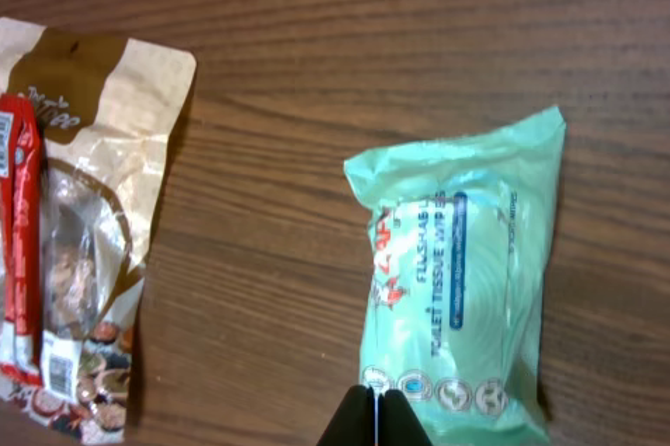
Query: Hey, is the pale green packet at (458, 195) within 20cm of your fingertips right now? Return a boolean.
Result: true
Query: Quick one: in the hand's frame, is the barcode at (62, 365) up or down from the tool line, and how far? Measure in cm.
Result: down by 8.9cm
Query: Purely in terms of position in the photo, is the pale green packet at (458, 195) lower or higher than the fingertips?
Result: higher
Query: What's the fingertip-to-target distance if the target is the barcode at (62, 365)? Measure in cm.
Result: 22.9cm
